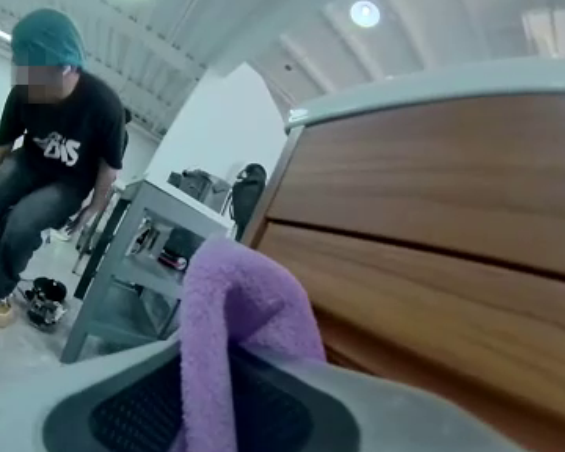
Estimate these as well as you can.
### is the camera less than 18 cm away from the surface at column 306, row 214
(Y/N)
Y.

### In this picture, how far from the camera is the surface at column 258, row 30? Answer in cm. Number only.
193

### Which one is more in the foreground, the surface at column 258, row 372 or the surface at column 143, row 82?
surface at column 258, row 372

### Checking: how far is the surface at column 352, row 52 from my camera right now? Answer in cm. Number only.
519

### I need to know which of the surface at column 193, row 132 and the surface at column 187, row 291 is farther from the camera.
surface at column 193, row 132

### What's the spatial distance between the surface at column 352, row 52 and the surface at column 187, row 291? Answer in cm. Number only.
688

